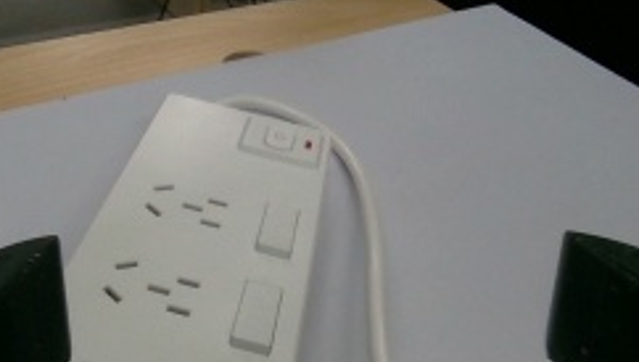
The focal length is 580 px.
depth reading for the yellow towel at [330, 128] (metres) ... Not in view
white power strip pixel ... [183, 307]
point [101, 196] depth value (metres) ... 0.252
